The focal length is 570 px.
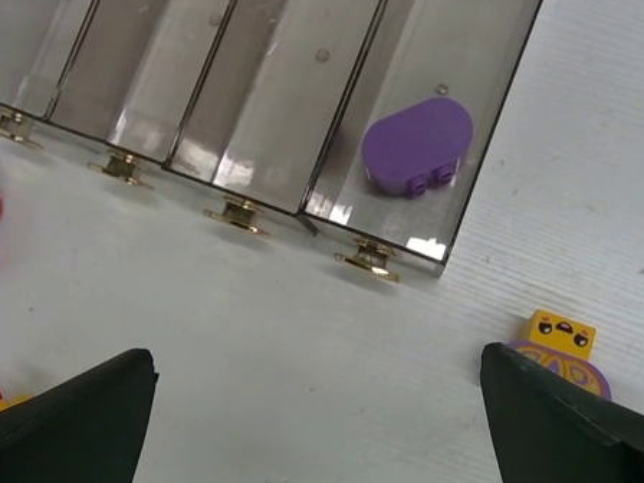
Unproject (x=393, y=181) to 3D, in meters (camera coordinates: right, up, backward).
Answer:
(0.040, 0.033, -0.319)

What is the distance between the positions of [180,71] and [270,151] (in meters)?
0.086

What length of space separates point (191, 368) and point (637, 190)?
0.289 metres

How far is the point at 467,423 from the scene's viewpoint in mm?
322

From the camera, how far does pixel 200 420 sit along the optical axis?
348 mm

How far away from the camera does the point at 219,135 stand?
0.375 meters

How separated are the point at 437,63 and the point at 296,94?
0.296 feet

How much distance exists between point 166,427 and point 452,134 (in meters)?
0.247

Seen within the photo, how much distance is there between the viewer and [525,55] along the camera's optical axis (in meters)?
0.352

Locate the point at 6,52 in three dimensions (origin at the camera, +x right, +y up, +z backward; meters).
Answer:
(-0.222, 0.132, -0.413)

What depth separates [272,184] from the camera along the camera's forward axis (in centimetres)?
36.4

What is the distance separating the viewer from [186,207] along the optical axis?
0.372 meters

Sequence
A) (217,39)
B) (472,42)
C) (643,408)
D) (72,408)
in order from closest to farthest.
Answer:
(72,408), (643,408), (472,42), (217,39)

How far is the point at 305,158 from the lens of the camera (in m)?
0.364

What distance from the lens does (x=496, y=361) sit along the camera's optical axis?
5.19 inches

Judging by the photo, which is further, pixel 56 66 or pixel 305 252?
pixel 56 66

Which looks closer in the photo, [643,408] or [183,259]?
[643,408]

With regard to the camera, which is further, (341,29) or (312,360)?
(341,29)

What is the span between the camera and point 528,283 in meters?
0.329

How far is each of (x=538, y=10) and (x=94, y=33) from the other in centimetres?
29.4

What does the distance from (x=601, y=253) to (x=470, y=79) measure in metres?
0.131

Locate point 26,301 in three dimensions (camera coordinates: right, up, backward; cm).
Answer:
(-19.7, -4.0, -38.0)

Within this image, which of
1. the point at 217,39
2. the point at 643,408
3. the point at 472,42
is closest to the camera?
the point at 643,408
